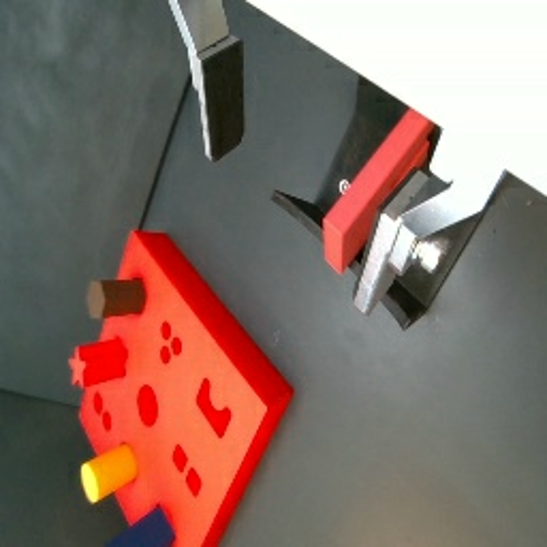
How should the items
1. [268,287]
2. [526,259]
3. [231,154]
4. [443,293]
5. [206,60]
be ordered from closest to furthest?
[206,60]
[526,259]
[443,293]
[268,287]
[231,154]

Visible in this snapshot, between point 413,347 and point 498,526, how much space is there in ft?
0.360

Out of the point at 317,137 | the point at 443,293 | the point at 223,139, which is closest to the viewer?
the point at 223,139

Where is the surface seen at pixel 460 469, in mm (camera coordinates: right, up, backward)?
(148, -111, -254)

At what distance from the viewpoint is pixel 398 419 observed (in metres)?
0.279

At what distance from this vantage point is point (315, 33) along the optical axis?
0.087 meters

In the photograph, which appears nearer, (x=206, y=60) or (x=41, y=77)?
(x=206, y=60)

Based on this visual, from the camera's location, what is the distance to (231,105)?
0.153 metres

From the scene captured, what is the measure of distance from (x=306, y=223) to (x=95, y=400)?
0.360m

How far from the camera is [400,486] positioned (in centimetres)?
27.8

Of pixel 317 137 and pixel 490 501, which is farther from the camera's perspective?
pixel 317 137

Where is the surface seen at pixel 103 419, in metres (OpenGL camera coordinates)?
(-0.215, -0.142, -0.436)

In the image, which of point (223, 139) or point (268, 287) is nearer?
point (223, 139)

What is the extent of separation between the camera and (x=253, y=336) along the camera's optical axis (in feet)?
1.180

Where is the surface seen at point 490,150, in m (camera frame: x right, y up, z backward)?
(0.045, 0.019, -0.067)

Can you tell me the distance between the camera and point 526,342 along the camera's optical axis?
231 mm

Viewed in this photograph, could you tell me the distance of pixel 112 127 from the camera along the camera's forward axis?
404mm

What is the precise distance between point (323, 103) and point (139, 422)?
330 mm

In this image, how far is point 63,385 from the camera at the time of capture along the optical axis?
521 millimetres

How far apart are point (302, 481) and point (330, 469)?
0.110ft

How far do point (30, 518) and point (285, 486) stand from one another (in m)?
0.347

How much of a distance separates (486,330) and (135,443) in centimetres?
37.1

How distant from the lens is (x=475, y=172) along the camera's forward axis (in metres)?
0.082
